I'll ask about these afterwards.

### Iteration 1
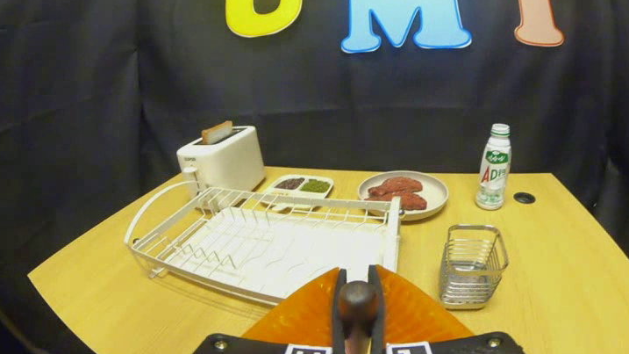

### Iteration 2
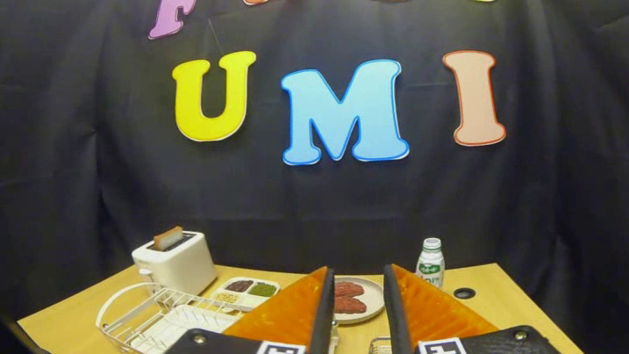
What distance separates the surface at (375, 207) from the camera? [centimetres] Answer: 75.7 centimetres.
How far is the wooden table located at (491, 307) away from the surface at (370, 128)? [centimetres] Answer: 59.9 centimetres.
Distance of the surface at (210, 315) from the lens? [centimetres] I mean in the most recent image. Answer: 54.3 centimetres.
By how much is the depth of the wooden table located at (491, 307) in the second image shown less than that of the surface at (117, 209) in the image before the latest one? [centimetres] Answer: 38.3 centimetres.
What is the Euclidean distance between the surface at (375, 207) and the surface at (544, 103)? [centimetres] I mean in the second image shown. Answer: 62.0 centimetres.
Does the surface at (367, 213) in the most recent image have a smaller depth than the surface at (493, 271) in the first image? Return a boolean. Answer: False
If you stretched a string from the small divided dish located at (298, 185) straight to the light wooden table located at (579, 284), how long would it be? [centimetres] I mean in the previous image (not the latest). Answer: 64.3 centimetres.
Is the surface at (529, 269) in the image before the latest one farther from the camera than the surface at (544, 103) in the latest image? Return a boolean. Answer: False
